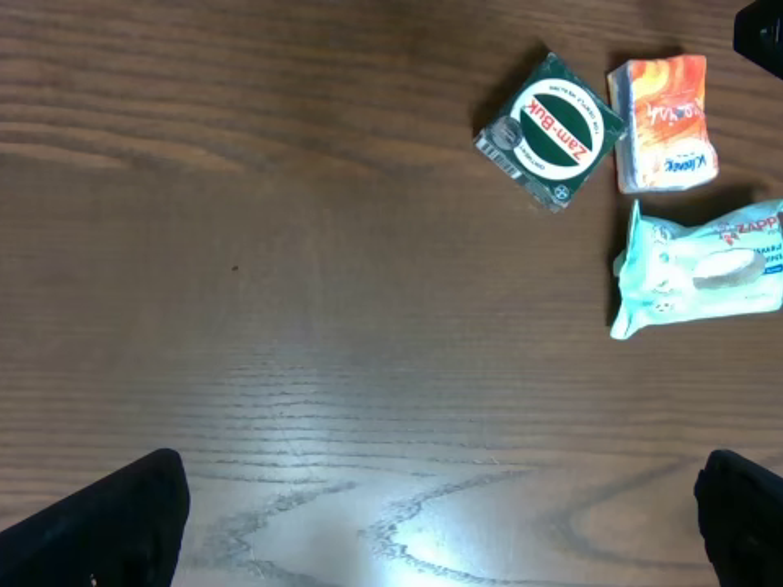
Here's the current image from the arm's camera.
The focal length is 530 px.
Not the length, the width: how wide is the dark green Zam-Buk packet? About 61 millimetres, judging by the image.
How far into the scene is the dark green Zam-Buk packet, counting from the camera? Somewhere near 297 millimetres.
